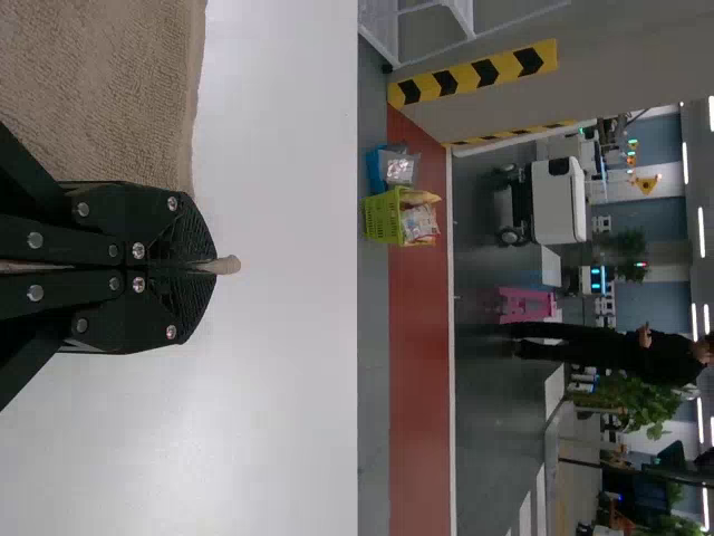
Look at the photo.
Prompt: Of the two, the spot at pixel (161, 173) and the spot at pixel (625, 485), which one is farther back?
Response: The spot at pixel (625, 485)

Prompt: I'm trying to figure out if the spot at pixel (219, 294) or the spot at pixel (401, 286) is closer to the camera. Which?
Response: The spot at pixel (219, 294)

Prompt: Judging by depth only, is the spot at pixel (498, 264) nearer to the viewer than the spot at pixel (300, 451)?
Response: No

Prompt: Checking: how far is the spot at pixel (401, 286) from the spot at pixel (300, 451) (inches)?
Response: 77.9 in

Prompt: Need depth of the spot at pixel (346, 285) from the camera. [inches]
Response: 14.8 in

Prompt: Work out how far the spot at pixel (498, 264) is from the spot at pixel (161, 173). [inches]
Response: 157.7 in

